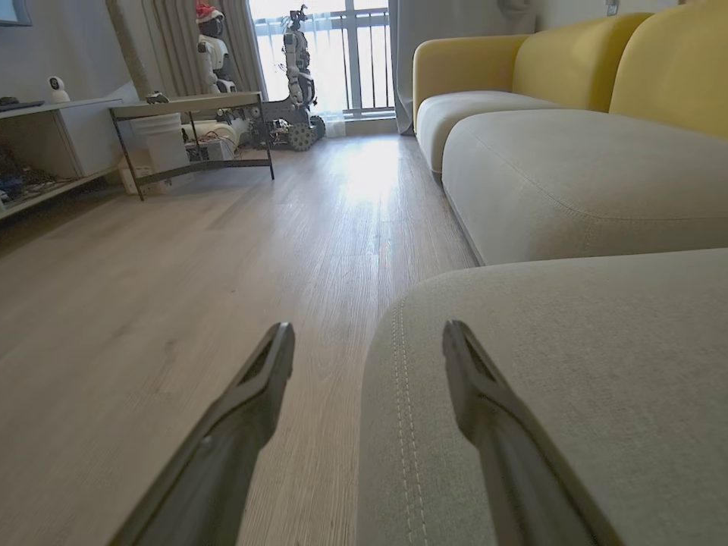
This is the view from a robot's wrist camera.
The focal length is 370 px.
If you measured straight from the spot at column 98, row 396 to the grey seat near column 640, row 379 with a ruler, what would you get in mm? 888
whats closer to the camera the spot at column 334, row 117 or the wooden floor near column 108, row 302 wooden floor near column 108, row 302
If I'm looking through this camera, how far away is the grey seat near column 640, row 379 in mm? 213
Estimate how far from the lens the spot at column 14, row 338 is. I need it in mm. 959
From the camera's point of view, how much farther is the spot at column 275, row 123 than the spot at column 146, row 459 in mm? 2524
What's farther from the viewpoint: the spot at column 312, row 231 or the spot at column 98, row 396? spot at column 312, row 231
